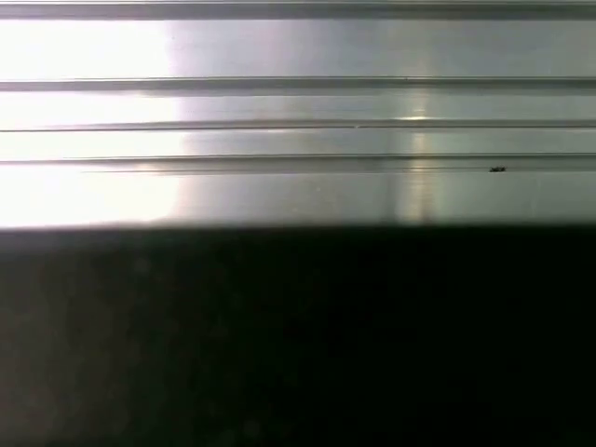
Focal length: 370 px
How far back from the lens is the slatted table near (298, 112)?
Close to 19.5 cm.
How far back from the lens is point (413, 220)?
Close to 18.6 cm.
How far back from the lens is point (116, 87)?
Close to 19.0 cm.
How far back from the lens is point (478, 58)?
Close to 19.3 cm.
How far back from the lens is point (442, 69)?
Close to 19.3 cm.
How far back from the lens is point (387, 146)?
Close to 19.4 cm.
